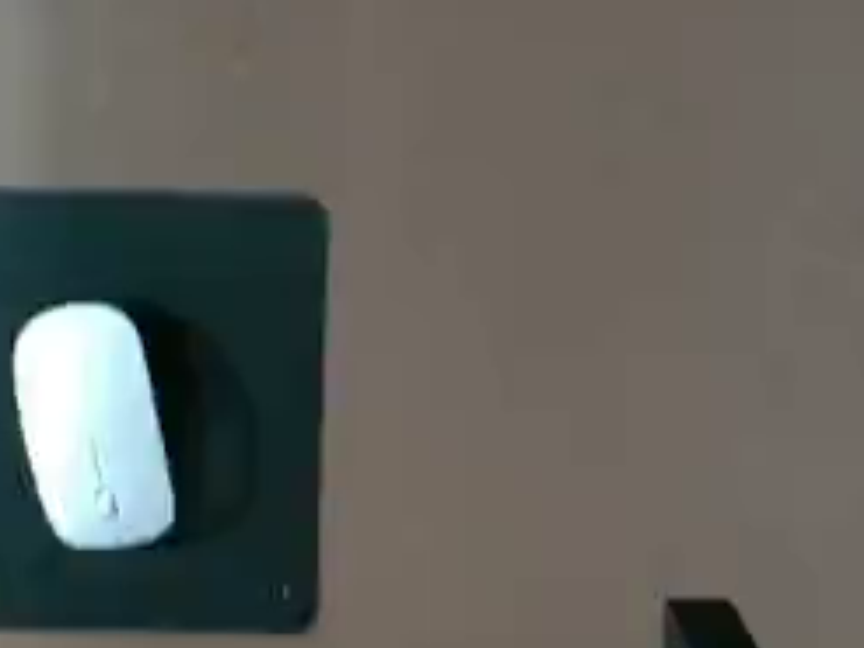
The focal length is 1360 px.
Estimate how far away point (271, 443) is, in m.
0.60
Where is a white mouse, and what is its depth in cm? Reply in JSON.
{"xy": [92, 443], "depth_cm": 56.9}
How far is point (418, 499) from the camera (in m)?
0.61
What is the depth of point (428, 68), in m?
0.57
